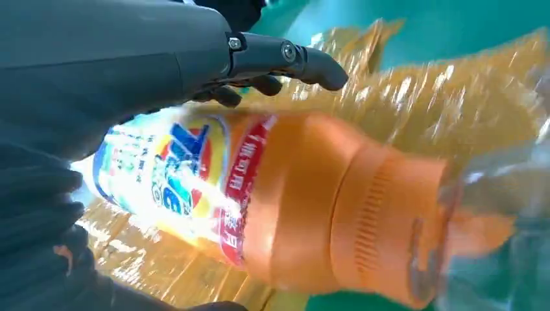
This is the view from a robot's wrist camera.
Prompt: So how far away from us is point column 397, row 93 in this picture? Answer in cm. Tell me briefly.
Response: Point column 397, row 93 is at a depth of 19.1 centimeters.

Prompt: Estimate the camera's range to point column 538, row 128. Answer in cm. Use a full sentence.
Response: The image puts point column 538, row 128 at a depth of 12.5 centimeters.

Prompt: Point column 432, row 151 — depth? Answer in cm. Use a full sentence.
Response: The camera is separated from point column 432, row 151 by 14.7 centimeters.

